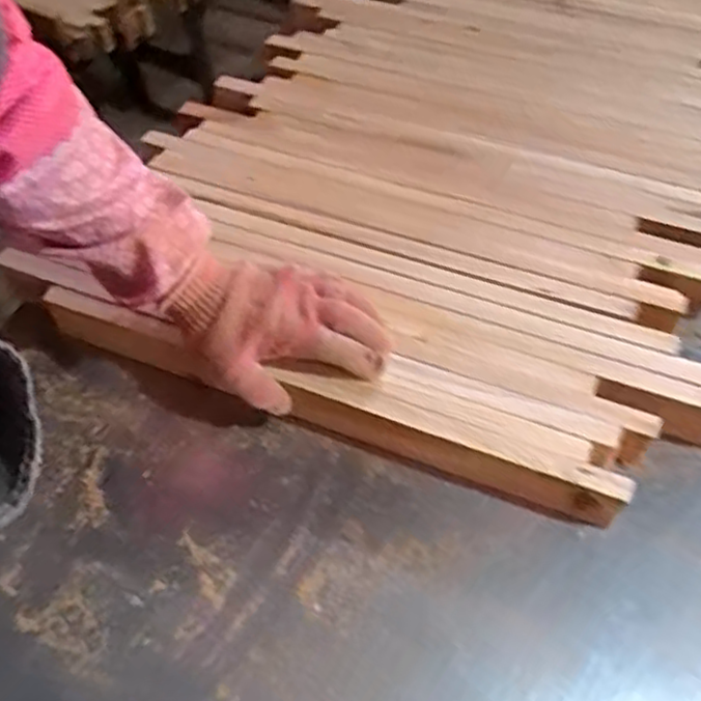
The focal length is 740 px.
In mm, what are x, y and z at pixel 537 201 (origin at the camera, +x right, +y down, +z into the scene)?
(174, -138, 688)

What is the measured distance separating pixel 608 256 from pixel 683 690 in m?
0.344

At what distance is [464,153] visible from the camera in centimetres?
72.9

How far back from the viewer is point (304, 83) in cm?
81.2

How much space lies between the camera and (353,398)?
55.0 cm

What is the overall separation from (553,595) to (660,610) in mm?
73

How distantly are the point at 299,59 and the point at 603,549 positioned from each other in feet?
2.012

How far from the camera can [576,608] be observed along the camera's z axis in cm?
51.9

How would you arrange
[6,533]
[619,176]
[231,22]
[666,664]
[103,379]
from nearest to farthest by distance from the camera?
[666,664] < [6,533] < [103,379] < [619,176] < [231,22]

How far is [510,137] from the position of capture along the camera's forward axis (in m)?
0.753

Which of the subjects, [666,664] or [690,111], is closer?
[666,664]

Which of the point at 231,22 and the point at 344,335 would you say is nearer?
the point at 344,335

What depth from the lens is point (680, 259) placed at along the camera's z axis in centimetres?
63.9

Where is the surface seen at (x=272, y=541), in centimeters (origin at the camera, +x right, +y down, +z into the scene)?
(-5.8, 14.1, 54.5)

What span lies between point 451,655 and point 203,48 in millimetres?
1714

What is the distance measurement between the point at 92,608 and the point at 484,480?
0.968 feet

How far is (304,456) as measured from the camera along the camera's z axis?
585 millimetres

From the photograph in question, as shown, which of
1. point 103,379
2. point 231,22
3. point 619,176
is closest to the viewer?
point 103,379

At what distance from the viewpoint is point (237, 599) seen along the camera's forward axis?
0.519 m

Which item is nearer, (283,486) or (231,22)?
(283,486)

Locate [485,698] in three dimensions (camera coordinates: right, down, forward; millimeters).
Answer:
(88, 226, 482)

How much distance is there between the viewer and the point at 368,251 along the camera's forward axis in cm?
63.8

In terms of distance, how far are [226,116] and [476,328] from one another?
0.371 metres
